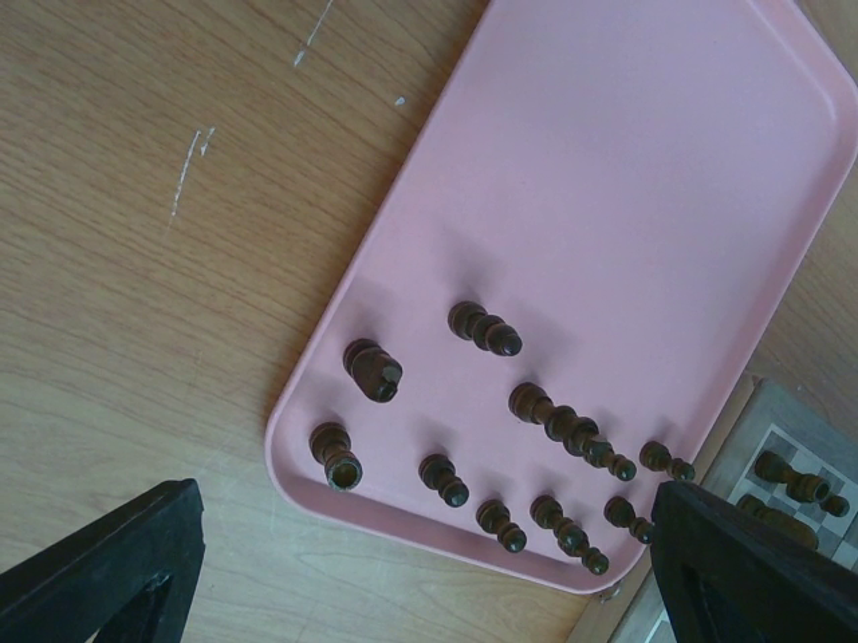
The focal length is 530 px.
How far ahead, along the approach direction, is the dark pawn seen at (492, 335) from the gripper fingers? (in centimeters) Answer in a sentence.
That'd be 10.7 centimetres.
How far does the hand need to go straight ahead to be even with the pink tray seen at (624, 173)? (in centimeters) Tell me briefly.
18.1 centimetres.
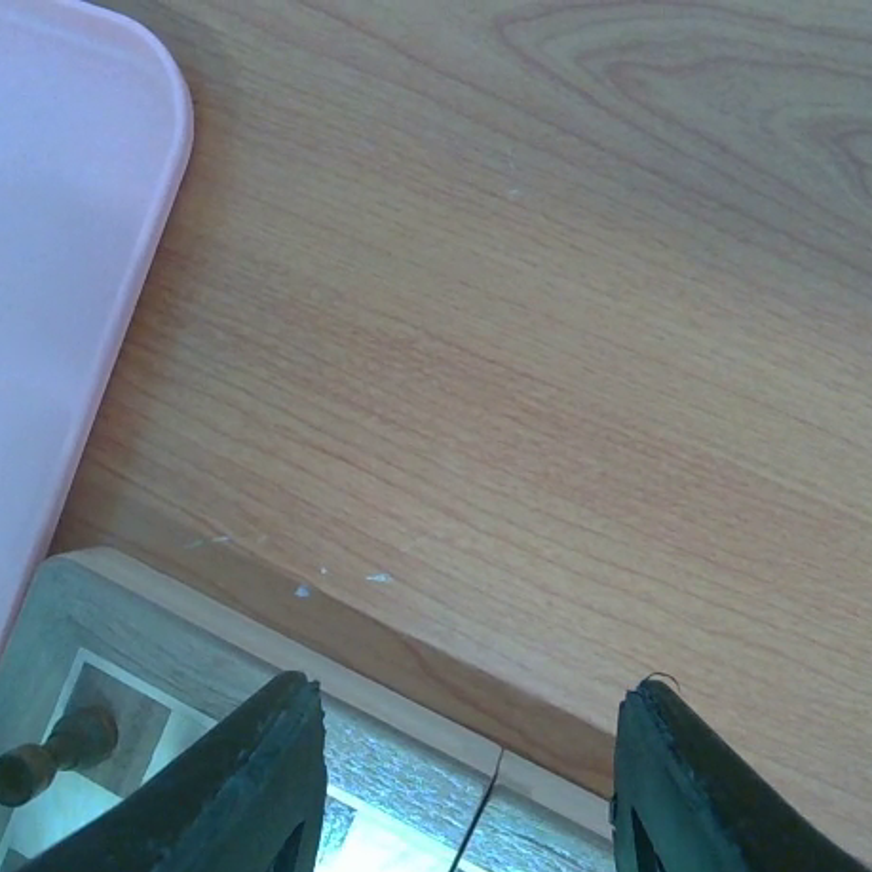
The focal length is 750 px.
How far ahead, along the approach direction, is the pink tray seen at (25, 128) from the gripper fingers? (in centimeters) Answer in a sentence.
That'd be 18.5 centimetres.
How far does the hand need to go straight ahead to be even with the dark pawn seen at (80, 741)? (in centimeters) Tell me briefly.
7.3 centimetres.
